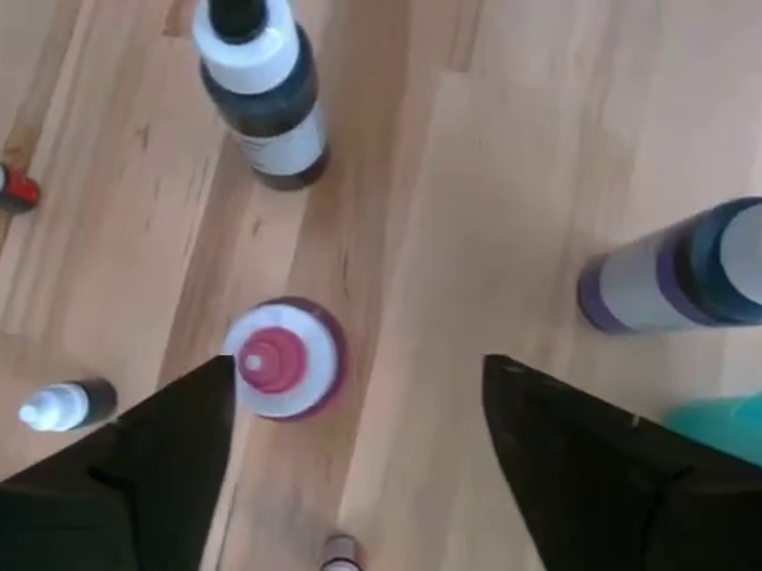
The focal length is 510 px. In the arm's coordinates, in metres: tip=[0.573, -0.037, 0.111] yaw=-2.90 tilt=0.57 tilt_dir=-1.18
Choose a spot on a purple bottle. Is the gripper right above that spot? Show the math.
Purple bottle: at (705, 260)
Spot straight below the gripper: (364, 384)
Gap right in the image ≈ 0.090 m
Gap up in the image ≈ 0.031 m
Image right, in the arm's axes = (cos(yaw), sin(yaw)) = (cos(-2.90), sin(-2.90)) = (-0.971, -0.239)
Image up, in the arm's axes = (-sin(yaw), cos(yaw)) = (0.239, -0.971)
Move = gap right · image right + gap up · image up = 0.090 · (-0.971, -0.239) + 0.031 · (0.239, -0.971) = (-0.080, -0.052) m
Goal = tip + move = (0.573, -0.037) + (-0.080, -0.052) = (0.493, -0.089) m
Distance to move = √((-0.080)² + (-0.052)²) = 0.095 m
Lined up (within 0.02 m)? 0.095 ≥ 0.02, so no
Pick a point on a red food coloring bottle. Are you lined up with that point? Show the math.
Red food coloring bottle: at (281, 357)
Spot straight below the gripper: (364, 384)
Gap right in the image ≈ -0.019 m
Gap up in the image ≈ 0.005 m
Image right, in the arm's axes = (cos(yaw), sin(yaw)) = (cos(-2.90), sin(-2.90)) = (-0.971, -0.239)
Image up, in the arm's axes = (-sin(yaw), cos(yaw)) = (0.239, -0.971)
Move = gap right · image right + gap up · image up = -0.019 · (-0.971, -0.239) + 0.005 · (0.239, -0.971) = (0.020, 0.000) m
Goal = tip + move = (0.573, -0.037) + (0.020, 0.000) = (0.593, -0.037) m
Distance to move = √(0.020² + 0.000²) = 0.02000 m
Lined up (within 0.02 m)? 0.02000 ≥ 0.02, so no
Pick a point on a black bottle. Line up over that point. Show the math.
Black bottle: at (261, 88)
Spot straight below the gripper: (364, 384)
Gap right in the image ≈ -0.028 m
Gap up in the image ≈ 0.080 m
Image right, in the arm's axes = (cos(yaw), sin(yaw)) = (cos(-2.90), sin(-2.90)) = (-0.971, -0.239)
Image up, in the arm's axes = (-sin(yaw), cos(yaw)) = (0.239, -0.971)
Move = gap right · image right + gap up · image up = -0.028 · (-0.971, -0.239) + 0.080 · (0.239, -0.971) = (0.046, -0.071) m
Goal = tip + move = (0.573, -0.037) + (0.046, -0.071) = (0.619, -0.108) m
Distance to move = √(0.046² + (-0.071)²) = 0.085 m
Lined up to begin with (within 0.02 m)? 0.085 ≥ 0.02, so no
